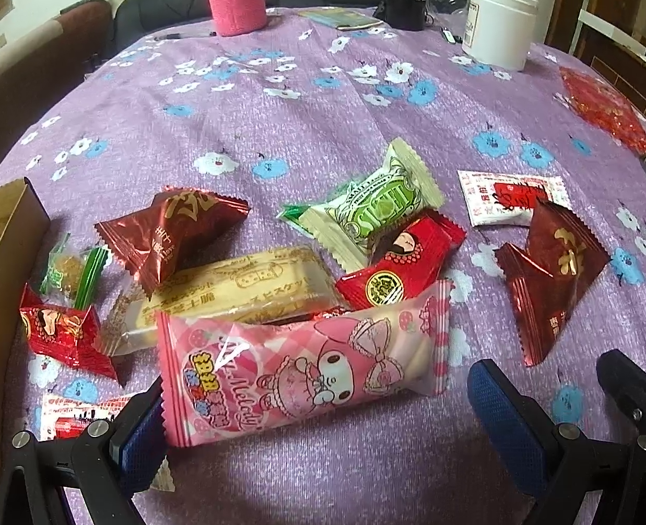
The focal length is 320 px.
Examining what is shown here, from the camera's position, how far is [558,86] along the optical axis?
279 mm

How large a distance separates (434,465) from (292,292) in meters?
0.082

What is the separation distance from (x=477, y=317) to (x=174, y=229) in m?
0.128

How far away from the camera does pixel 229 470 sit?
92mm

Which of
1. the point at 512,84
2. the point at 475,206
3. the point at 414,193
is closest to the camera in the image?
the point at 414,193

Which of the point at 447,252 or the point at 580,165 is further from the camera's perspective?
the point at 580,165

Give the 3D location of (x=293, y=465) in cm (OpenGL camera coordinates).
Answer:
(-1.1, -6.9, -9.4)

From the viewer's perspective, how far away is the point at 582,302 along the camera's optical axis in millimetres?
124

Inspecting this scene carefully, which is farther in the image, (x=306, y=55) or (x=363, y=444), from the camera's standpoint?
(x=306, y=55)

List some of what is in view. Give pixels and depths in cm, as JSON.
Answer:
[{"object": "tablecloth", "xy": [317, 524], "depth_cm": 8.1}, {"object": "pink snack packet", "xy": [306, 373], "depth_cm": 8.1}]

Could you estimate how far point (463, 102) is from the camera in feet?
0.645

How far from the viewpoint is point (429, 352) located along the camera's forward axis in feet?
0.316

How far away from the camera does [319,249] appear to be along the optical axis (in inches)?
5.71

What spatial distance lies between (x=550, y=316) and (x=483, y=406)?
4.8 centimetres

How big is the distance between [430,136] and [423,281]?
0.124 meters

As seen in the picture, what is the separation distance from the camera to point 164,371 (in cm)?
7.8

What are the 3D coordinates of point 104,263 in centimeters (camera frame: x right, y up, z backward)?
(-10.6, 0.1, -13.1)

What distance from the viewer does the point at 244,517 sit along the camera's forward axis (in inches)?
3.24
